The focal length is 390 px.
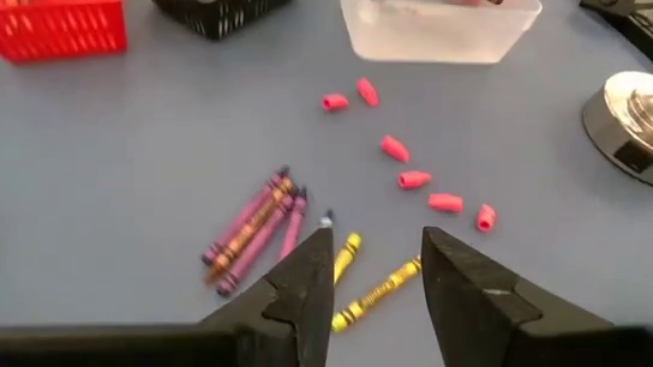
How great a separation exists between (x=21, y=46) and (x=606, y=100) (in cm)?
50.8

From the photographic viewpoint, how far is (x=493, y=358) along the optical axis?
0.066 metres

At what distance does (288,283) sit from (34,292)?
0.756ft

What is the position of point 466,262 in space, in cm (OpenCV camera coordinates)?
(2.9, 1.6, 7.9)

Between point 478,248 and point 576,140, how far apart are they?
17.9 cm

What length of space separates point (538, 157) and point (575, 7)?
0.323 meters

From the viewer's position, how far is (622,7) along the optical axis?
488mm

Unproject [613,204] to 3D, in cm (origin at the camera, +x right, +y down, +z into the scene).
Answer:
(24.9, 1.8, 32.6)

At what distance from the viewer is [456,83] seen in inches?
15.37

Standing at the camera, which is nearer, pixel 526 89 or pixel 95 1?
pixel 95 1

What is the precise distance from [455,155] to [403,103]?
70 mm

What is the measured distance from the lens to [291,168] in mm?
303

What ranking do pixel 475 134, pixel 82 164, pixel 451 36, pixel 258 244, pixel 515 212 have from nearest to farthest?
pixel 258 244 < pixel 82 164 < pixel 515 212 < pixel 475 134 < pixel 451 36

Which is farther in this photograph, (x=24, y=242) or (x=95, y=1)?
(x=95, y=1)

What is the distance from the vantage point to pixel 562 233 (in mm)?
301

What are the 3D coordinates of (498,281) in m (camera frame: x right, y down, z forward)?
(0.031, 0.018, 0.069)

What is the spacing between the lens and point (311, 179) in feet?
0.983

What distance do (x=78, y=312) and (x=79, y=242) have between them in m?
0.045

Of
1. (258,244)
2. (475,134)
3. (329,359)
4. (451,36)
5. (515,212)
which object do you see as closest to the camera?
(329,359)

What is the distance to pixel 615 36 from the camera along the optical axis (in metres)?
0.494

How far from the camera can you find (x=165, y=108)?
32.1cm

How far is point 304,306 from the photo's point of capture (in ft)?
0.216

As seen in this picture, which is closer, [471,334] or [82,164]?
[471,334]
